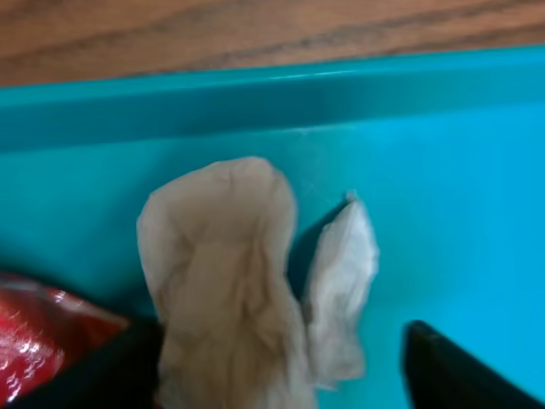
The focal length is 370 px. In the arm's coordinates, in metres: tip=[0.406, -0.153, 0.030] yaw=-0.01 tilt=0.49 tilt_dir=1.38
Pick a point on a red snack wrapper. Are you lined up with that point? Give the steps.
Red snack wrapper: pixel (6, 329)
Going straight down, the gripper lands at: (280, 335)
Gap right in the picture ≈ -0.076 m
Gap up in the picture ≈ -0.003 m
Picture right, in the arm's axes = (cos(yaw), sin(yaw)) = (cos(-0.01), sin(-0.01)) = (1.000, -0.010)
Picture up, in the arm's axes = (-sin(yaw), cos(yaw)) = (0.010, 1.000)
Move = gap right * picture right + gap up * picture up = -0.076 * (1.000, -0.010) + (-0.003) * (0.010, 1.000) = (-0.076, -0.002) m
New position = tip + move = (0.406, -0.153) + (-0.076, -0.002) = (0.330, -0.155) m
Distance to move = sqrt((-0.076)^2 + (-0.002)^2) = 0.076 m
Lined up (within 0.02 m)? 0.076 >= 0.02, so no
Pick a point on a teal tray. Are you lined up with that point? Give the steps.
Teal tray: pixel (484, 143)
Going straight down, the gripper lands at: (280, 335)
Gap right in the picture ≈ 0.078 m
Gap up in the picture ≈ 0.057 m
Picture right, in the arm's axes = (cos(yaw), sin(yaw)) = (cos(-0.01), sin(-0.01)) = (1.000, -0.010)
Picture up, in the arm's axes = (-sin(yaw), cos(yaw)) = (0.010, 1.000)
Move = gap right * picture right + gap up * picture up = 0.078 * (1.000, -0.010) + 0.057 * (0.010, 1.000) = (0.079, 0.056) m
New position = tip + move = (0.406, -0.153) + (0.079, 0.056) = (0.485, -0.097) m
Distance to move = sqrt(0.079^2 + 0.056^2) = 0.097 m
Lined up (within 0.02 m)? 0.097 >= 0.02, so no
